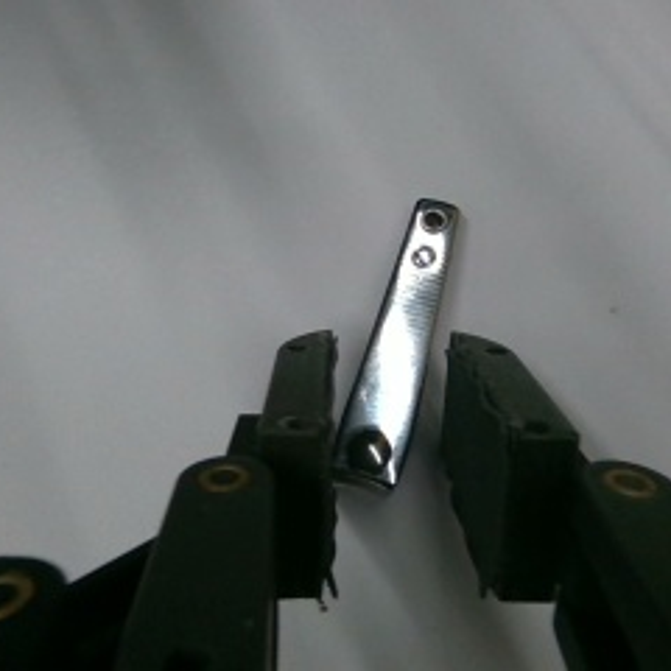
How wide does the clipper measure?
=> Best guess: 1.1 cm.
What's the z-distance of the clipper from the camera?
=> It's roughly 11.0 cm from the lens.
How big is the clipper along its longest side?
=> Roughly 5.7 cm at its longest.
